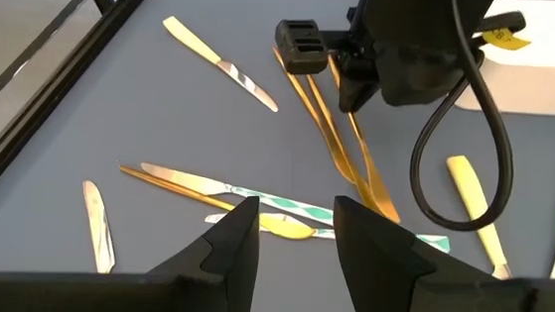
Point column 0, row 222 sits 314 millimeters from the camera.
Point column 494, row 176 sits 339 millimeters from the camera.
Point column 97, row 229 sits 311 millimeters from the camera.
Point column 388, row 260 sits 69 millimeters from the camera.
